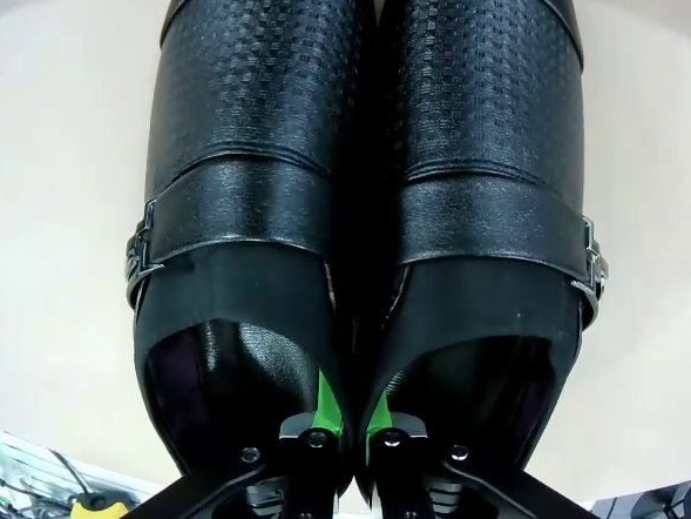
> I want to know how far the surface at [175, 497] is from the camera.
1) 4 cm
2) 8 cm
2
> whats closer to the camera the surface at [258, 197] or the surface at [41, 511]
1) the surface at [258, 197]
2) the surface at [41, 511]
1
> The surface at [562, 433] to the surface at [258, 197], how far?
1) 37 cm
2) 23 cm
2
> What's the camera depth reading for the surface at [334, 31]?
1) 48 cm
2) 12 cm
3) 24 cm
4) 99 cm
2
